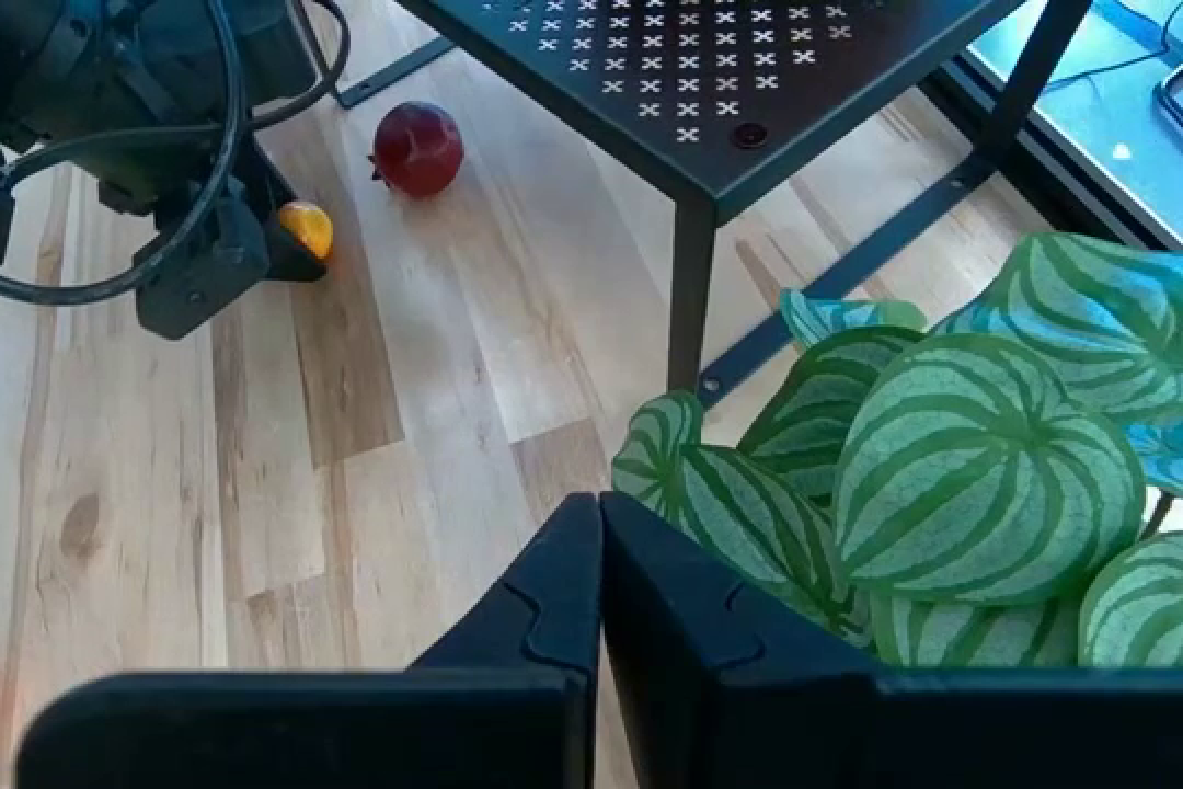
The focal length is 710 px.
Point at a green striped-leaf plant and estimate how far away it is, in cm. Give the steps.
Pixel: (991, 474)
Endpoints: (983, 602), (999, 338)
Size in pixels = √((999 - 983)² + (602 - 338)²) = 264 px
Physical size ≈ 5.6 cm
Distance = focal length · physical size / size in pixels = 710 · 5.6 / 264 = 15.1 cm
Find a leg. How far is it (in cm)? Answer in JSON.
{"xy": [693, 237], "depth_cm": 21.0}
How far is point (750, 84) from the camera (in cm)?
21.0
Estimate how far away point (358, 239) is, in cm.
39.3
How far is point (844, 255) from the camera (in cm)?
34.4
